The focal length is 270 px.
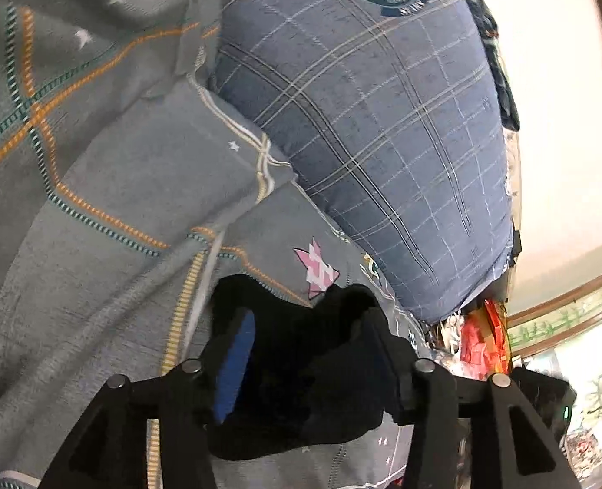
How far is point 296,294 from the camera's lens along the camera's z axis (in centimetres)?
28.1

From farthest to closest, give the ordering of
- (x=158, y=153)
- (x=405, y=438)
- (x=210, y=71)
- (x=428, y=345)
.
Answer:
(x=428, y=345) → (x=405, y=438) → (x=210, y=71) → (x=158, y=153)

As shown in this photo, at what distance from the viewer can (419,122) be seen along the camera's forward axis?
39.7 cm

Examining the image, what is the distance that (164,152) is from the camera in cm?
20.4

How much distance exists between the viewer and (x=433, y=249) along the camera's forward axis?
24.72 inches

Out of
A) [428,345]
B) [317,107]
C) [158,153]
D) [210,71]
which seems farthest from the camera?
[428,345]

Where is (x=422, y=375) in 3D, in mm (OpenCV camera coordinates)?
(38, 41, 70)

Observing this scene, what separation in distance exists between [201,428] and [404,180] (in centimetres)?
50.1

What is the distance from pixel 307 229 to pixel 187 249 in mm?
224

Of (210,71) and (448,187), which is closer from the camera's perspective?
(210,71)

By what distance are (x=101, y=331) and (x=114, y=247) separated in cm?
5.8

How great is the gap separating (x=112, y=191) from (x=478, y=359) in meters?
1.182

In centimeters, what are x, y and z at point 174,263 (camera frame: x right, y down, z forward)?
(-8.1, 1.2, 15.9)

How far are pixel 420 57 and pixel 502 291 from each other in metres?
1.229

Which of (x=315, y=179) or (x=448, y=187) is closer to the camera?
(x=315, y=179)

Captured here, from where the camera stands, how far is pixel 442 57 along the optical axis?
321 millimetres

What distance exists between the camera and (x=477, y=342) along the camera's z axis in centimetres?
84.6

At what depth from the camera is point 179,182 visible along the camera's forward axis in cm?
21.0

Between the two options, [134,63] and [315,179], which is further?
[315,179]

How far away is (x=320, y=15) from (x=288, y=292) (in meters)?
0.358

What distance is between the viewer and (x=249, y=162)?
31.3 cm

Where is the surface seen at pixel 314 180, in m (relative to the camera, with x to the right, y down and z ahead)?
(0.023, -0.110, 0.447)

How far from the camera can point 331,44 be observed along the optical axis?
29.2 centimetres
